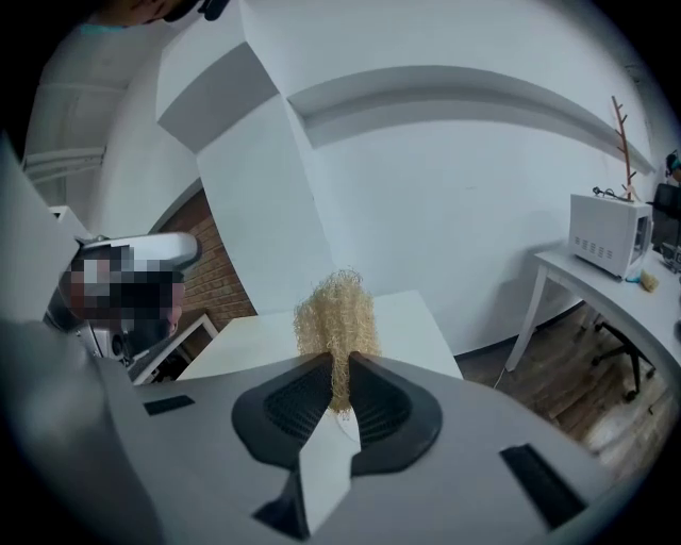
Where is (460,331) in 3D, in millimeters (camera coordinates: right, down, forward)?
(644, 316, 728)

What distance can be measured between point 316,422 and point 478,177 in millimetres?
806

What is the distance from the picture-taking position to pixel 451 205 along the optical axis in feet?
1.689

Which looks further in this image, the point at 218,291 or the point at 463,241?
the point at 218,291

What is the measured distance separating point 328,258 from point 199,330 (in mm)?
1206

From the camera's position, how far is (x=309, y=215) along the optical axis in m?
0.441

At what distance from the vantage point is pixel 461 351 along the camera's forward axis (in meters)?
0.787

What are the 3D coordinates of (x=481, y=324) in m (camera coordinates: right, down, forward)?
(0.768, 0.278, 0.695)

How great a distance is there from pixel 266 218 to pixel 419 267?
60.1cm

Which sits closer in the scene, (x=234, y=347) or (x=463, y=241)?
(x=234, y=347)

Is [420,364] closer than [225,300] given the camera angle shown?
Yes

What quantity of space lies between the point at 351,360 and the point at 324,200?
510 mm

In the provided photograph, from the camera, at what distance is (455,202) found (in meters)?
0.508

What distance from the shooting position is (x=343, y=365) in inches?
3.98

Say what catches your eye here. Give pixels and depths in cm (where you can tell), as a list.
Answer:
- microwave (609,234)
- table (420,326): 34.0 cm
- scrubber (336,316): 10.6 cm

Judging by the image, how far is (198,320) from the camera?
861 millimetres

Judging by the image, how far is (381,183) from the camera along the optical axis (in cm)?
52.6

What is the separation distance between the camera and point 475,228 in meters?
0.529
